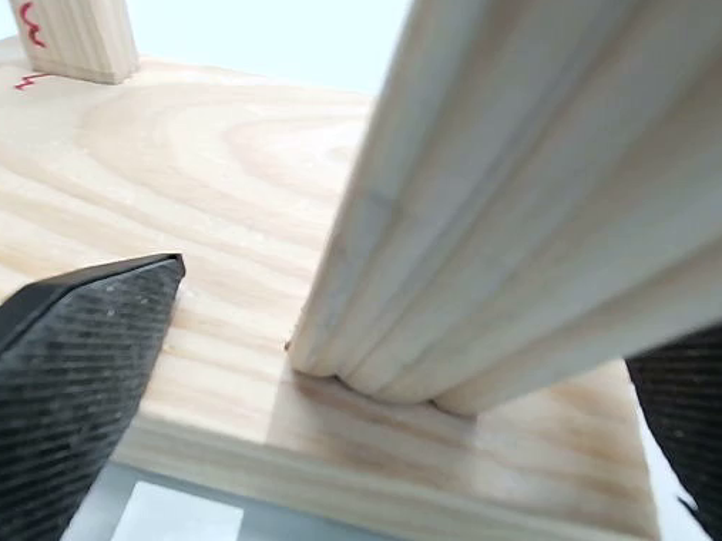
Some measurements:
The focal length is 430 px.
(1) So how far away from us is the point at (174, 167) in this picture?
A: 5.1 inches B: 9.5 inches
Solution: A: 5.1 inches
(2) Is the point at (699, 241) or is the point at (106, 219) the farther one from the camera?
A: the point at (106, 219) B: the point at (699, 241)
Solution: A: the point at (106, 219)
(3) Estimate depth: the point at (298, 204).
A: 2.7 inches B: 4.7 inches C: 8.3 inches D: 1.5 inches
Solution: B: 4.7 inches
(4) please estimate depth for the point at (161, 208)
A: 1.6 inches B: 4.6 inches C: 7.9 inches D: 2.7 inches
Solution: B: 4.6 inches
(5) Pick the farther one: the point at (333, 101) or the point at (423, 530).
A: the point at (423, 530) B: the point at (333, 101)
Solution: B: the point at (333, 101)
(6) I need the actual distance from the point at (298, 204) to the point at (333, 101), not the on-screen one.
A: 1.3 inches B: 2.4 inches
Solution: B: 2.4 inches
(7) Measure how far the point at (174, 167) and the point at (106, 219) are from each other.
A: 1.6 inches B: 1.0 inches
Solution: B: 1.0 inches
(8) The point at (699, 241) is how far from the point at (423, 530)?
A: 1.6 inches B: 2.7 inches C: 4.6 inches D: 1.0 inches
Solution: B: 2.7 inches
